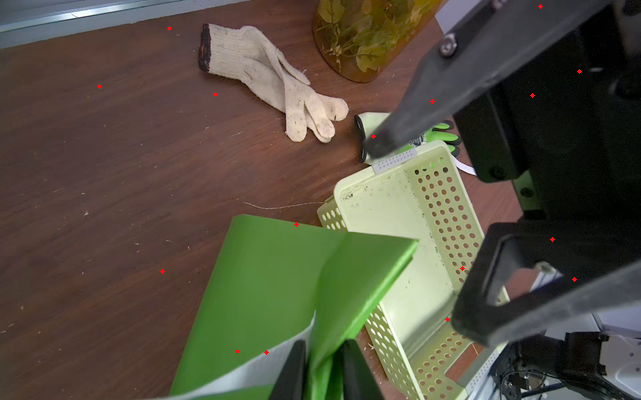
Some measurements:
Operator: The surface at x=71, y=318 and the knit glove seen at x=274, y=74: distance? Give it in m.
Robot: About 0.345 m apart.
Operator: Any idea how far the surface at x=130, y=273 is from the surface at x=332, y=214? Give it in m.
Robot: Around 0.228 m, point to point.
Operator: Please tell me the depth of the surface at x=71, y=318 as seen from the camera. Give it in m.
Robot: Roughly 0.215 m from the viewpoint.
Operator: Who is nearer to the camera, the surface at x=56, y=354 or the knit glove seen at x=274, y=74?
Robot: The surface at x=56, y=354 is closer.
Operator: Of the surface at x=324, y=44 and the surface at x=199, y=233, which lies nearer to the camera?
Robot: The surface at x=199, y=233.
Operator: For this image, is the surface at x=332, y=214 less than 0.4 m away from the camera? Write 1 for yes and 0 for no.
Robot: 1
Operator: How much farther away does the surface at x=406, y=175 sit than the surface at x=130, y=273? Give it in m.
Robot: Roughly 0.170 m farther from the camera.
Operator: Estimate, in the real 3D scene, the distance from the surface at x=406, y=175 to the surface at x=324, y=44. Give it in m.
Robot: Roughly 0.247 m.
